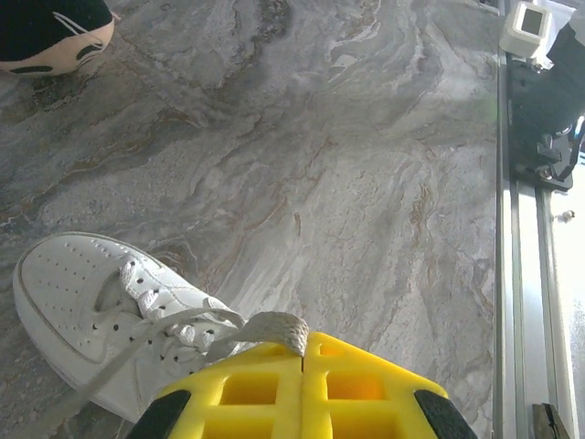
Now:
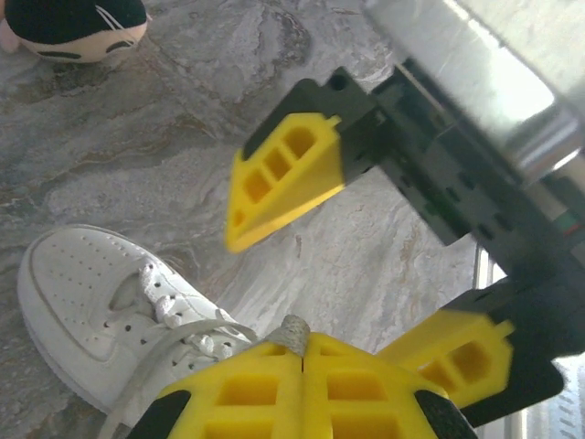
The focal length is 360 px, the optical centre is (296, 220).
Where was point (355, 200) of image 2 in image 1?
[354, 168]
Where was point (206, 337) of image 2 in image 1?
[187, 327]
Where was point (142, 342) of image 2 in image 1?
[130, 340]
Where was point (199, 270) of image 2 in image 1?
[197, 262]
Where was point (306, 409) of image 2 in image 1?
on the gripper
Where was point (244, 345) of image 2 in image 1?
[228, 331]
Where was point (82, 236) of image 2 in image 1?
[66, 243]
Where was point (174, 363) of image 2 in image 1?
[162, 357]
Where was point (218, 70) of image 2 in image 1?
[196, 58]
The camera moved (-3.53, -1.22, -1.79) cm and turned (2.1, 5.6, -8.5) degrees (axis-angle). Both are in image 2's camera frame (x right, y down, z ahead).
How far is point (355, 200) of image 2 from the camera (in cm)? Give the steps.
Match in image 1: (354, 168)
Lens distortion: small
Corrected for the turn = (354, 168) rotated by (-2.1, -5.6, 8.5) degrees = (324, 188)
Shift in x = 324 - 355 = -31 px
Pixels from centre = 324 - 296 = 28 px
Depth = (focal length * move right - pixels from centre * move ahead) / shift = (360 * (-3.53) - 28 * (-1.79)) / (-31) = (-1270.8 - (-50.12)) / (-31) = -1220.68 / (-31) = 39.4 cm
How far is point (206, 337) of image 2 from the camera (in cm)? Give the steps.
Match in image 1: (187, 327)
Lens distortion: small
Corrected for the turn = (187, 327) rotated by (-2.1, -5.6, 8.5) degrees = (129, 325)
Shift in x = 129 - 206 = -77 px
Pixels from centre = 129 - 296 = -167 px
Depth = (focal length * move right - pixels from centre * move ahead) / shift = (360 * (-3.53) - (-167) * (-1.79)) / (-77) = (-1270.8 - 298.93) / (-77) = -1569.73 / (-77) = 20.4 cm
